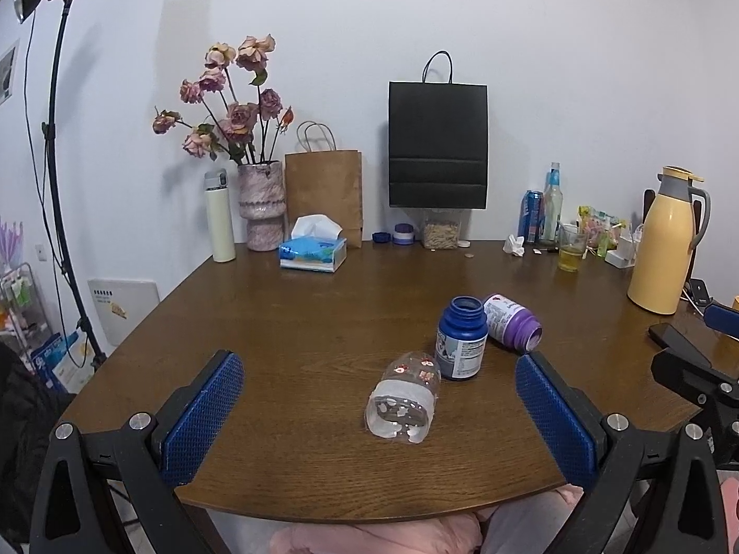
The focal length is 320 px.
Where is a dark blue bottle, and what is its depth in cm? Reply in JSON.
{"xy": [460, 338], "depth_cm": 36.1}
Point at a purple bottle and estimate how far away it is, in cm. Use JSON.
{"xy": [512, 321], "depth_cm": 41.9}
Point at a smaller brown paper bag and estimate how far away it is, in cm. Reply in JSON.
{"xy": [324, 193], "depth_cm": 84.0}
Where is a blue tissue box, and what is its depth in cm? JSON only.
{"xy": [313, 252], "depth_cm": 69.8}
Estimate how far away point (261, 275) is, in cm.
68.7
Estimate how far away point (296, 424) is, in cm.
31.2
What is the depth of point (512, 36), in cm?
74.3
